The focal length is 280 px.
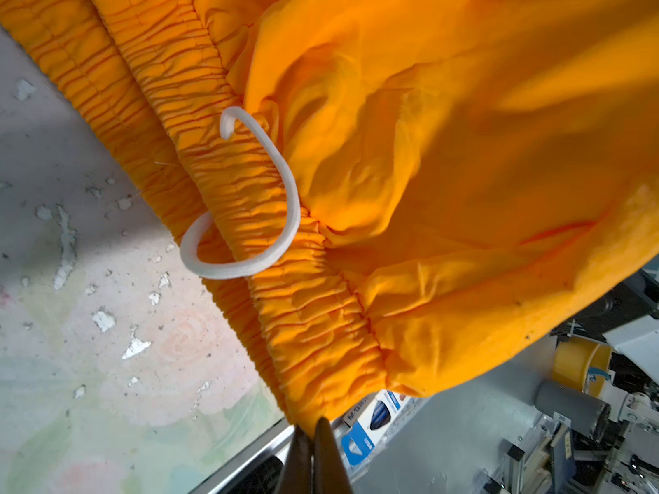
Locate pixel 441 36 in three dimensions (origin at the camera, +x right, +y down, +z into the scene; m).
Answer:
(0.054, -0.096, 0.148)

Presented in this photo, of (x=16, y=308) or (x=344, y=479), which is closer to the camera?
(x=344, y=479)

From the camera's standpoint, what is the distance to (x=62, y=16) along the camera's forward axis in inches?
4.62

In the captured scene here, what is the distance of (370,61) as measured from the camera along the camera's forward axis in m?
0.14

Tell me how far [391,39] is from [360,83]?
24mm

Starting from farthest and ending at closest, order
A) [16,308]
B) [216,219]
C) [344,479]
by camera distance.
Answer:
[16,308]
[216,219]
[344,479]

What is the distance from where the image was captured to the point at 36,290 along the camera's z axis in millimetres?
129

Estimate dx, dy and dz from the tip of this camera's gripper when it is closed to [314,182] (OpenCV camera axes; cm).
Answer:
(0.0, -8.4, 3.6)

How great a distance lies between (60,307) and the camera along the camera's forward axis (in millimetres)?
135

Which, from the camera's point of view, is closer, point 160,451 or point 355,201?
point 355,201

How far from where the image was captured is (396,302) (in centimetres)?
10.8

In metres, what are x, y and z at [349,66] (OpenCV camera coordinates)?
(0.009, -0.078, 0.137)

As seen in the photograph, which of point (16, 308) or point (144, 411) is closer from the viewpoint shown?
point (16, 308)

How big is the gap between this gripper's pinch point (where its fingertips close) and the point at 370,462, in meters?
0.31

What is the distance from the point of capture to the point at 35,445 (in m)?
0.13

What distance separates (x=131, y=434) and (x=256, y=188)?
177 millimetres

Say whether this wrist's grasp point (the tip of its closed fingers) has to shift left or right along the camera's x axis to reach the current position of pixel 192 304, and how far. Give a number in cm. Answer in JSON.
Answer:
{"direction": "left", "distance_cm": 8.4}

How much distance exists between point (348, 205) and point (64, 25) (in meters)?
0.14

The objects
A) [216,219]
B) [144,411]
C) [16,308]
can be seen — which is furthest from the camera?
[144,411]

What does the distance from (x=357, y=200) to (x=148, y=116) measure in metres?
0.10

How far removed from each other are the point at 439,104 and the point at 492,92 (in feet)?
0.09

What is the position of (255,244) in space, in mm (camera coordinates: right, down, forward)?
(-27, 0, 99)

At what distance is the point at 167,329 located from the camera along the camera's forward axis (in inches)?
6.63

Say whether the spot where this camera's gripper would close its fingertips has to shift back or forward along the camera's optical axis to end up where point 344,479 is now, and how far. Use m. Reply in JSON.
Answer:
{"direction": "back", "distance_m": 0.027}

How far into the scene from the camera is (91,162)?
5.37 inches

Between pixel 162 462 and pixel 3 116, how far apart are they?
20.7 centimetres

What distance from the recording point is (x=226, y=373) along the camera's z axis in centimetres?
19.7
